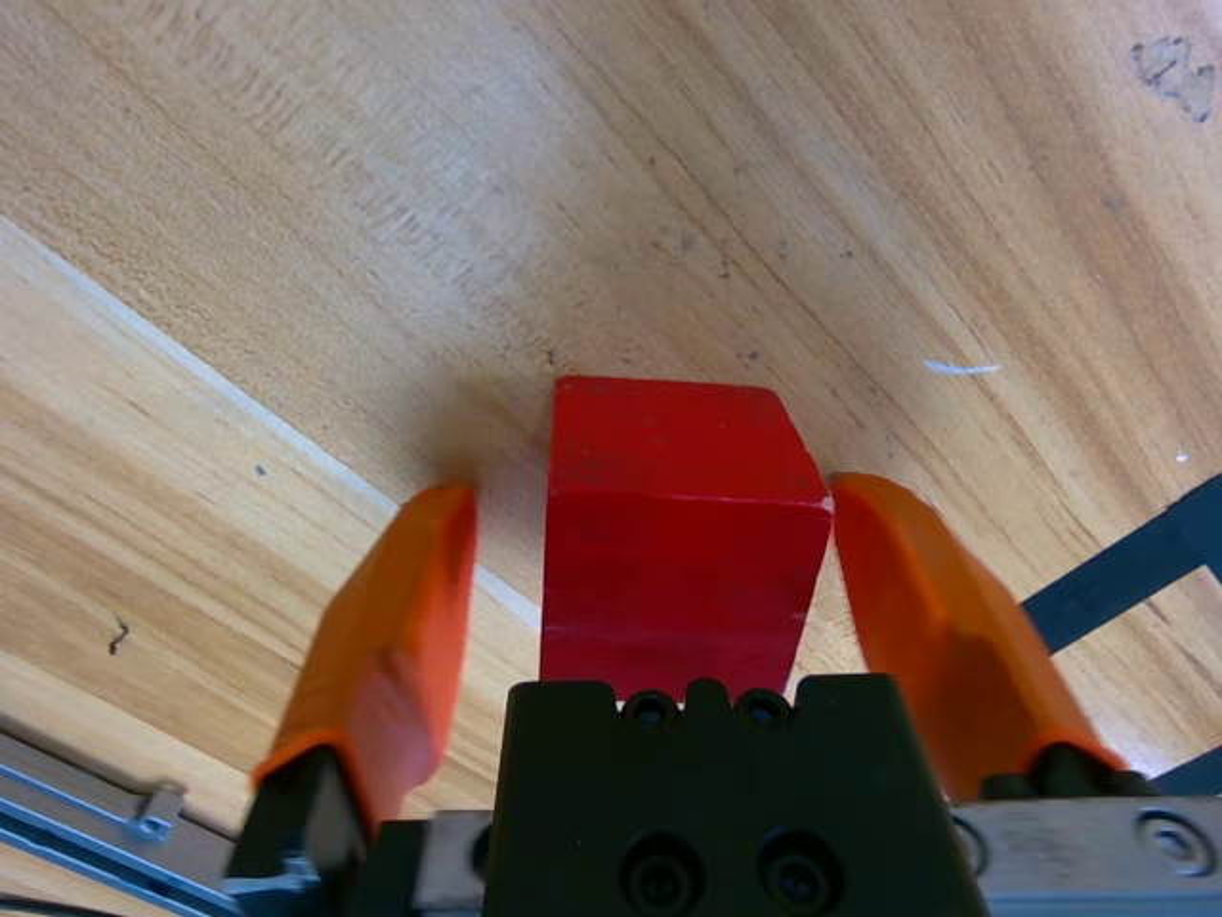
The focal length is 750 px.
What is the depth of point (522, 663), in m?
0.171
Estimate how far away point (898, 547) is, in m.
0.118
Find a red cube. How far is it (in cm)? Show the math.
Position in the image: (678, 526)
Endpoints: (547, 533), (825, 547)
Size in the image = √((825 - 547)² + (547 - 533)²) = 278 px
Actual size ≈ 3.9 cm
Distance from the camera = focal length × actual size / size in the image = 750 × 3.9 / 278 = 10.5 cm
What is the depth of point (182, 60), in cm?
10.9
